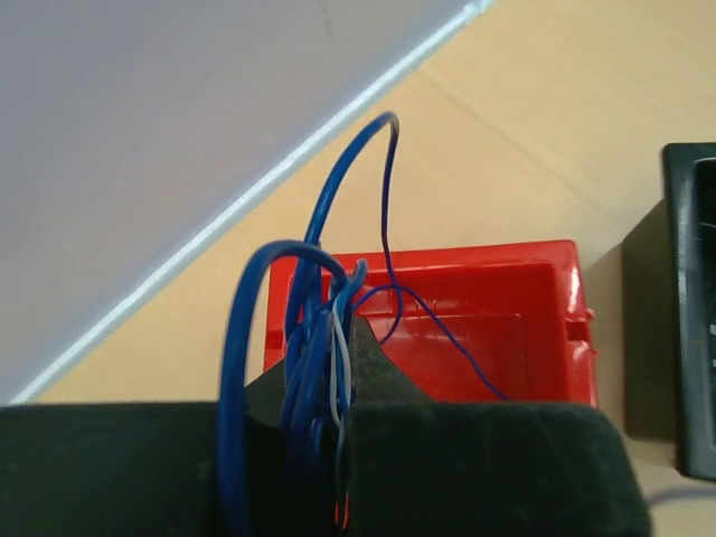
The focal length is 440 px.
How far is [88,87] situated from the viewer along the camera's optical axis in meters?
0.17

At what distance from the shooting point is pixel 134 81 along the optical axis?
18.1cm

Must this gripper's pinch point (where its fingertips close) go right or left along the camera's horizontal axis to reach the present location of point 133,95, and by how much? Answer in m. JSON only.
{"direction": "left", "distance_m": 0.092}

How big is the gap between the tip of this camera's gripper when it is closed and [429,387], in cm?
9.5

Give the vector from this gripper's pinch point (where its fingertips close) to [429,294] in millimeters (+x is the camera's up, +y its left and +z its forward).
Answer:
(7, -37, 50)

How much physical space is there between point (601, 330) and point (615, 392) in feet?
0.10

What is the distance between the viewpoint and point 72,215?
208 millimetres

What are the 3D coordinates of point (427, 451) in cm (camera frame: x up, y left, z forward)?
(-1.3, -0.5, 3.2)

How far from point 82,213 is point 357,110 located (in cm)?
17.1

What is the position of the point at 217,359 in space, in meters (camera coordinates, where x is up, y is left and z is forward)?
(-0.050, 0.084, 0.256)

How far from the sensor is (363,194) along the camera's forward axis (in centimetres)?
26.9

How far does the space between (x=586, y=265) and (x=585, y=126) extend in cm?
8.4

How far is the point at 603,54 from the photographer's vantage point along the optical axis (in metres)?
0.26

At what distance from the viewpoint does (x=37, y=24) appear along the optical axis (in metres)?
0.15

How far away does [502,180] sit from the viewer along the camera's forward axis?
0.25 metres

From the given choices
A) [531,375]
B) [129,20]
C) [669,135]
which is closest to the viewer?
[129,20]

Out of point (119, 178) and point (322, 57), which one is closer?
point (119, 178)

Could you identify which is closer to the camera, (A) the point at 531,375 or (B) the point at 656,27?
(A) the point at 531,375

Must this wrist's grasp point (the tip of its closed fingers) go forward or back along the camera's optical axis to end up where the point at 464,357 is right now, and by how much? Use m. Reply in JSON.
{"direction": "forward", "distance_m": 0.076}

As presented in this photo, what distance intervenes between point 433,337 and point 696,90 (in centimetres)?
20.4

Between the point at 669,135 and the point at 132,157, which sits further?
the point at 669,135

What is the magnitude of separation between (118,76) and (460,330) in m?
0.19

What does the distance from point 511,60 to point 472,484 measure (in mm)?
298

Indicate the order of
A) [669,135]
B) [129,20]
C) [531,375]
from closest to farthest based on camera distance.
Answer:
[129,20] < [531,375] < [669,135]

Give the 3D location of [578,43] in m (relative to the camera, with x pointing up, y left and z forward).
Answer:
(0.143, -0.134, 0.267)

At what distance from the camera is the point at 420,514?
2.9cm

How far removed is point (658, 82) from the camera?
0.819 ft
